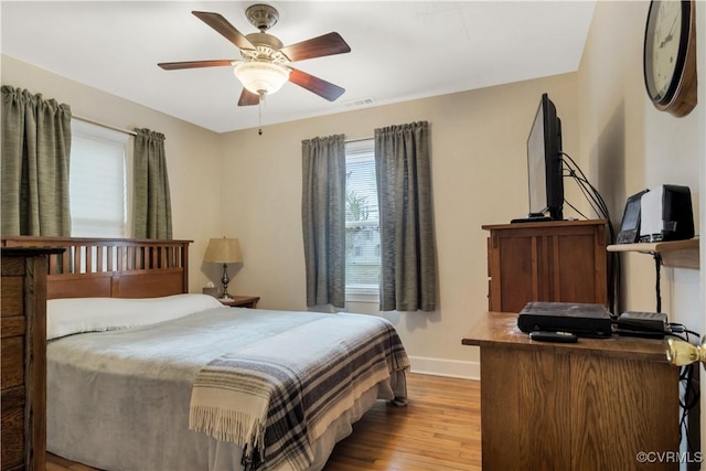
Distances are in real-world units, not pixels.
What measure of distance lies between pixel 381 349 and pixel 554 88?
8.36 ft

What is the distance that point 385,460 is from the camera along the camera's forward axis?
210cm

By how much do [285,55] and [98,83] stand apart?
6.53 ft

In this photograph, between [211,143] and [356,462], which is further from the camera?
[211,143]

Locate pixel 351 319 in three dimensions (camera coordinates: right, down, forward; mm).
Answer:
(-12, 601, 2754)

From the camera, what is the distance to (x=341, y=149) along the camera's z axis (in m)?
3.93

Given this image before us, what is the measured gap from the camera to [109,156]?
3.42m

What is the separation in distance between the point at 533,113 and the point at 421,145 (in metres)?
0.96

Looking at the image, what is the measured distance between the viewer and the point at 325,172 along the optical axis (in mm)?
3943

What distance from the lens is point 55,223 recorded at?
2887 mm

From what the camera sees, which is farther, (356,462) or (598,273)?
(356,462)

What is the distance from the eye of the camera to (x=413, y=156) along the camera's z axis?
11.7 feet

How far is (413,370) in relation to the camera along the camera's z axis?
142 inches

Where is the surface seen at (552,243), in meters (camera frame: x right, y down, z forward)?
(0.94, 0.04, 1.81)

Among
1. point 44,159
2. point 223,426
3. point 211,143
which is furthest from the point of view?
point 211,143

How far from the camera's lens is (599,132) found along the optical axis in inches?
88.7

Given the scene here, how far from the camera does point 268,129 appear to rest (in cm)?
436

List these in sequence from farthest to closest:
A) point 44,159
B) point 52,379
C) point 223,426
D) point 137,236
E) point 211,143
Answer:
1. point 211,143
2. point 137,236
3. point 44,159
4. point 52,379
5. point 223,426

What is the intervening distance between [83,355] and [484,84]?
350 cm

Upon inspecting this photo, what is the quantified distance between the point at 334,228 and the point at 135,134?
2053 millimetres

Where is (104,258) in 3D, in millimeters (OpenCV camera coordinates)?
(-2064, 192, 3186)

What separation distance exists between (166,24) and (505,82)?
104 inches

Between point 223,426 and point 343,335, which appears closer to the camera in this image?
point 223,426
